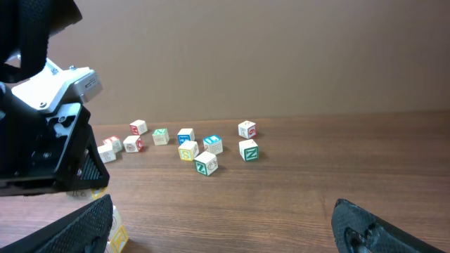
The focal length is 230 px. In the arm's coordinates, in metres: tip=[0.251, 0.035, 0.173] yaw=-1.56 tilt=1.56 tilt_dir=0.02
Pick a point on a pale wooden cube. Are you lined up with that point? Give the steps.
Pale wooden cube: at (188, 150)
Going straight down, the gripper lands: below the picture
Error right in the picture ≈ -0.091 m
Error up in the picture ≈ 0.327 m
Picture right, in the arm's axes = (cos(yaw), sin(yaw)) = (cos(-1.56), sin(-1.56)) = (0.011, -1.000)
Picture up, in the arm's axes = (-sin(yaw), cos(yaw)) = (1.000, 0.011)
Move = error right · picture right + error up · picture up = -0.091 · (0.011, -1.000) + 0.327 · (1.000, 0.011) = (0.326, 0.095) m
New position = tip + move = (0.251, 0.035) + (0.326, 0.095) = (0.577, 0.130) m
Length of the move = √(0.326² + 0.095²) = 0.340 m
Lined up (within 0.02 m)? 0.340 ≥ 0.02, so no
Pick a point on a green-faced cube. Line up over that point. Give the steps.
Green-faced cube: at (249, 150)
Going straight down, the gripper lands: below the picture
Error right in the picture ≈ 0.031 m
Error up in the picture ≈ 0.311 m
Picture right, in the arm's axes = (cos(yaw), sin(yaw)) = (cos(-1.56), sin(-1.56)) = (0.011, -1.000)
Picture up, in the arm's axes = (-sin(yaw), cos(yaw)) = (1.000, 0.011)
Move = error right · picture right + error up · picture up = 0.031 · (0.011, -1.000) + 0.311 · (1.000, 0.011) = (0.311, -0.028) m
New position = tip + move = (0.251, 0.035) + (0.311, -0.028) = (0.562, 0.007) m
Length of the move = √(0.311² + (-0.028)²) = 0.312 m
Lined up before moving (within 0.02 m)? 0.312 ≥ 0.02, so no
